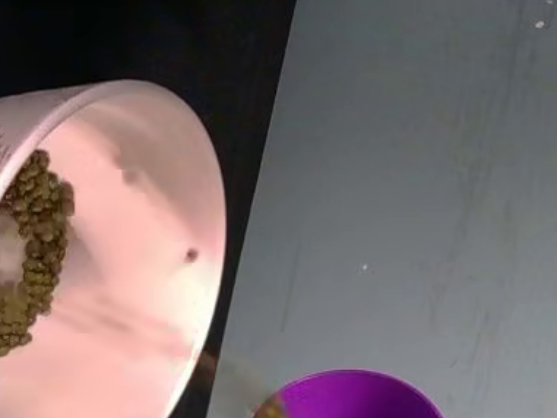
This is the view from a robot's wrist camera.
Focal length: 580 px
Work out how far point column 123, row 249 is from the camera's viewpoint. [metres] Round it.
The camera is 0.24 m from point column 123, row 249.
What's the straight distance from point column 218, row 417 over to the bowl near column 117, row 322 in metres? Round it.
Around 0.57 m.
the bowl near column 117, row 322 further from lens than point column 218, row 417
no
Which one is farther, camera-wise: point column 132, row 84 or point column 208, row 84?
Point column 208, row 84 sits farther back.
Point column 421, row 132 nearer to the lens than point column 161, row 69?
no
